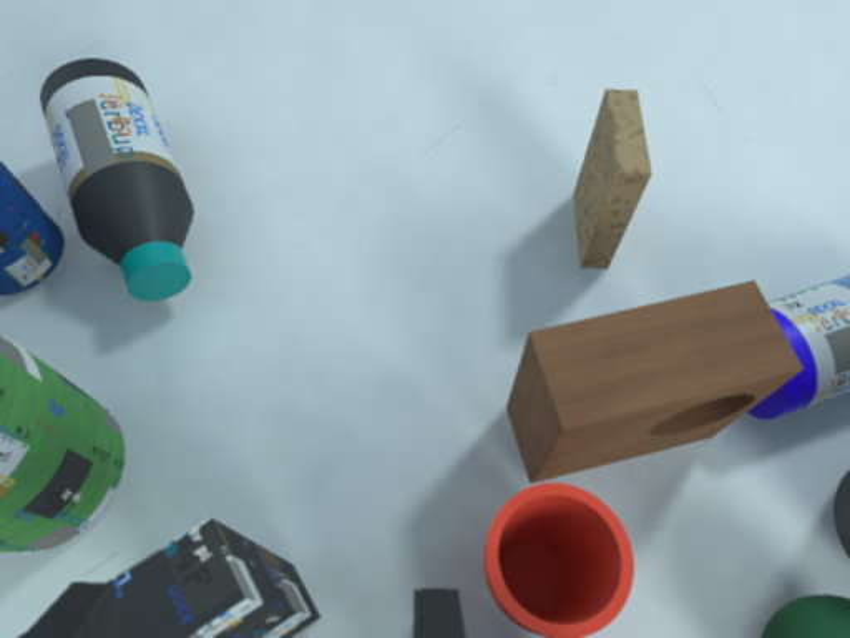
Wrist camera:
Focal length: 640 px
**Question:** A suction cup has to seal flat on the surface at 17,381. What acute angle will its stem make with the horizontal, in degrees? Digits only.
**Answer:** 0

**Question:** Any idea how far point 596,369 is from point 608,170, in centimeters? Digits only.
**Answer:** 10.7

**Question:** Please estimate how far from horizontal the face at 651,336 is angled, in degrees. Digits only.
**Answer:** 0

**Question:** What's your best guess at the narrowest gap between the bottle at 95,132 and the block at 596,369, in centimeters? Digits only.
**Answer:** 16.6

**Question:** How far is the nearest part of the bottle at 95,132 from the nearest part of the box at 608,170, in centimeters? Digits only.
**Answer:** 19.9

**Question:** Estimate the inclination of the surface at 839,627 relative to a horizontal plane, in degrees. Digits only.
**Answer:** 39

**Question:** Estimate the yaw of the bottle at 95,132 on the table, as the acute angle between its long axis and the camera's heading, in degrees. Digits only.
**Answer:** 25

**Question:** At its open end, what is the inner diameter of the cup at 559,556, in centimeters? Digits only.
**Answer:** 4.1

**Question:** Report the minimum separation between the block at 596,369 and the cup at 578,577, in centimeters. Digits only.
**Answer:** 1.5

